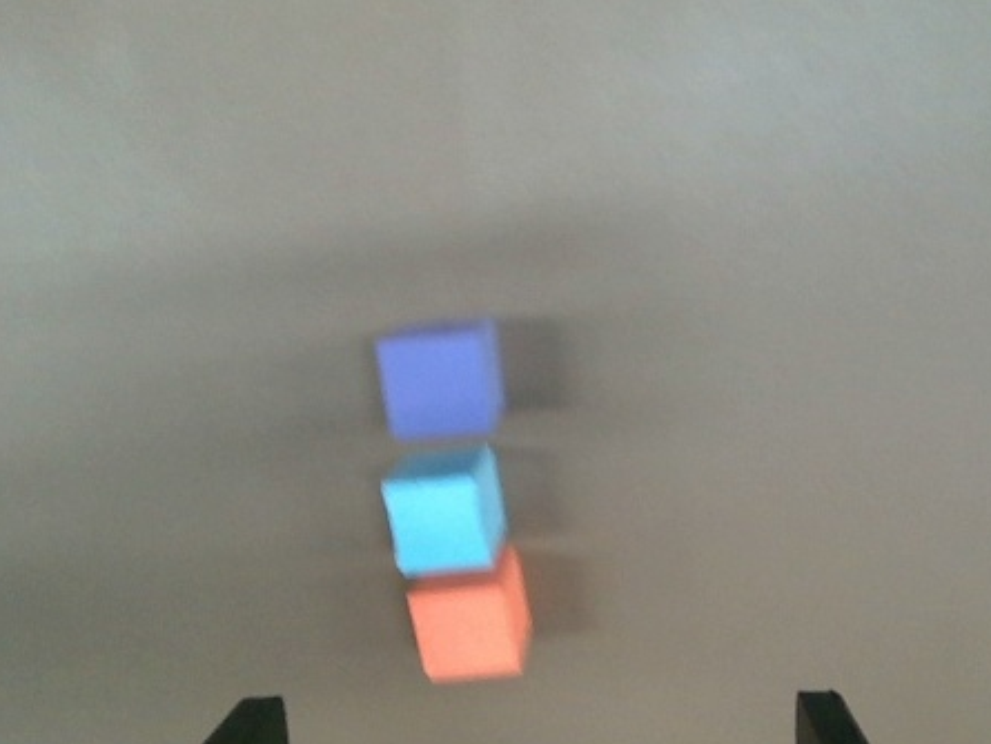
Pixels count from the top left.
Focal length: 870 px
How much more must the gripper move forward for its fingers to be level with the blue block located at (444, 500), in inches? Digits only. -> 14.5
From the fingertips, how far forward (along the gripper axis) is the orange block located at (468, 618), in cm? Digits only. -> 38.6
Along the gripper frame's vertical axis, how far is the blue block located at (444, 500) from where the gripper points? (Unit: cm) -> down by 4.9
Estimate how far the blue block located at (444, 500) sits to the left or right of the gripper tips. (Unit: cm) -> left by 8.2
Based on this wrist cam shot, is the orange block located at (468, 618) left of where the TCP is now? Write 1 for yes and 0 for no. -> 1
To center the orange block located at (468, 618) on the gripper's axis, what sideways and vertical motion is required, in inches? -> left by 2.8 and down by 5.2
